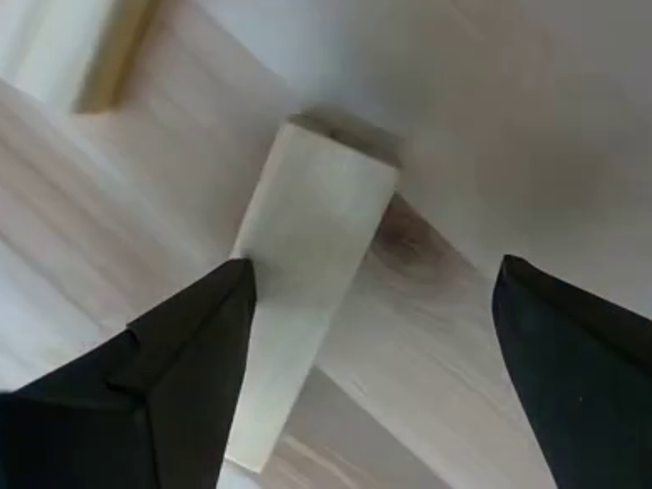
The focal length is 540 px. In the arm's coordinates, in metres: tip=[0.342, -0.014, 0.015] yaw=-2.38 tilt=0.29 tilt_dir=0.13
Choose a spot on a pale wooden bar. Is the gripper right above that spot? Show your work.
Pale wooden bar: pixel (305, 248)
Spot straight below the gripper: (375, 272)
Gap right in the picture ≈ -0.012 m
Gap up in the picture ≈ 0.007 m
Picture right, in the arm's axes = (cos(yaw), sin(yaw)) = (cos(-2.38), sin(-2.38)) = (-0.724, -0.690)
Picture up, in the arm's axes = (-sin(yaw), cos(yaw)) = (0.690, -0.724)
Move = gap right × picture right + gap up × picture up = -0.012 × (-0.724, -0.690) + 0.007 × (0.690, -0.724) = (0.014, 0.003) m
Target = tip + move = (0.342, -0.014) + (0.014, 0.003) = (0.356, -0.011) m
Distance to move = √(0.014² + 0.003²) = 0.014 m
Lined up (within 0.02 m)? 0.014 < 0.02, so yes
